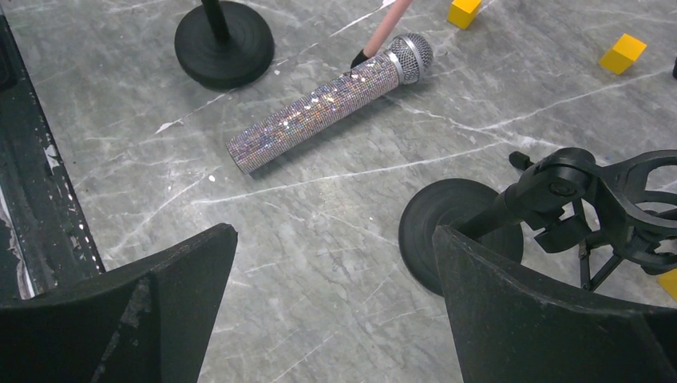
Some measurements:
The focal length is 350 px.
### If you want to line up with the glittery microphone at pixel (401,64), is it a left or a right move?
right

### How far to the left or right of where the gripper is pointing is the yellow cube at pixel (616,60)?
right: 295 mm

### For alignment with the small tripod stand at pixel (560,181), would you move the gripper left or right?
right

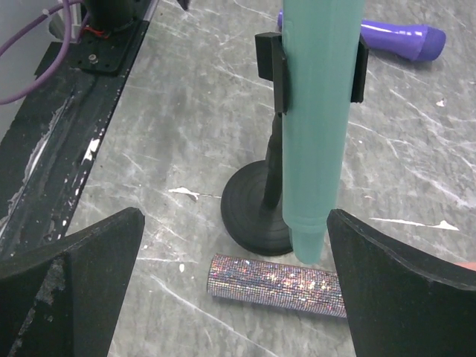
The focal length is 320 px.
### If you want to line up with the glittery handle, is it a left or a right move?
right

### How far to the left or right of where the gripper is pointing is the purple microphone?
right: 237 mm

